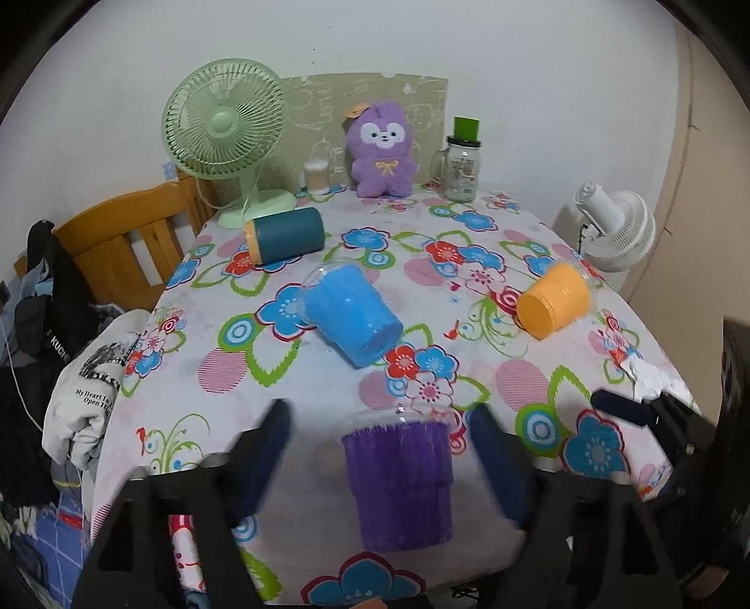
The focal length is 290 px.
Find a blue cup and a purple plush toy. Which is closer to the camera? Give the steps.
Blue cup: at (349, 319), depth ≈ 23.2 cm
Purple plush toy: at (383, 150), depth ≈ 50.0 cm
Depths: 23.2 < 50.0
Closer: blue cup
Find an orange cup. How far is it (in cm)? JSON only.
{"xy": [556, 304], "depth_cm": 24.9}
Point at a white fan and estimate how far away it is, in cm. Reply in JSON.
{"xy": [614, 229], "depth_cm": 58.6}
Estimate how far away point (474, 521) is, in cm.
16.0
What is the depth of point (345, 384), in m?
0.246
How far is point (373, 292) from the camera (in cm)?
24.9
